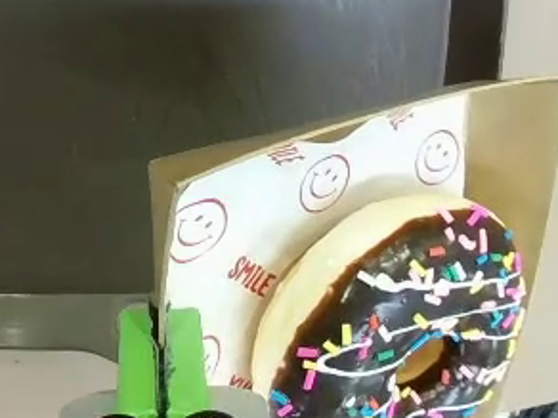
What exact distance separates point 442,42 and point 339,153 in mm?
192

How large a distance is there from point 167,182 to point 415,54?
0.216 meters

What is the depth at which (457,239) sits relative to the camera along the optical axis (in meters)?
0.186

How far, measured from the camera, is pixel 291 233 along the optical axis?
177 mm

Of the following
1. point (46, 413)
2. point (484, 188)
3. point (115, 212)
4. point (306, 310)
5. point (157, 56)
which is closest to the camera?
point (306, 310)

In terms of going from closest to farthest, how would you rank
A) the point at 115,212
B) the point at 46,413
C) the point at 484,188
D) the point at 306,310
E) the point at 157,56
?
the point at 306,310, the point at 484,188, the point at 157,56, the point at 115,212, the point at 46,413

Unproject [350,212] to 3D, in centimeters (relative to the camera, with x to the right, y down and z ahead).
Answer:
(1.9, 0.1, 18.3)

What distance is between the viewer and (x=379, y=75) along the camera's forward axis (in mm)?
337

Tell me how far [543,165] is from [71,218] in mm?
226

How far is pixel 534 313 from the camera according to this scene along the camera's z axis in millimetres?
432

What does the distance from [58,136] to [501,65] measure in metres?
0.232

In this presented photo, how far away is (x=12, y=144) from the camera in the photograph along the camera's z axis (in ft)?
1.021

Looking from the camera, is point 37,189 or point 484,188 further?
point 37,189

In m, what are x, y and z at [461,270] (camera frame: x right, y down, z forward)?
(0.051, 0.017, 0.190)

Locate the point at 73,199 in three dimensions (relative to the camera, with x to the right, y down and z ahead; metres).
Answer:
(-0.100, -0.004, 0.329)

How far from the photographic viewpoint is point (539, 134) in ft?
0.654

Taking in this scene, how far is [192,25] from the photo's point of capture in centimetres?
30.7

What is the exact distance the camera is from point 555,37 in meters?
0.357

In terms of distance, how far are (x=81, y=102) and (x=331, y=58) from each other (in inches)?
4.78

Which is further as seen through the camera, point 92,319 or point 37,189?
point 92,319

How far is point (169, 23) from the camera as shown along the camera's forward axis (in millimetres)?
304

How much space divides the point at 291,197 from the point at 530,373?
35.3cm

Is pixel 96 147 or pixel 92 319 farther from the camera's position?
pixel 92 319
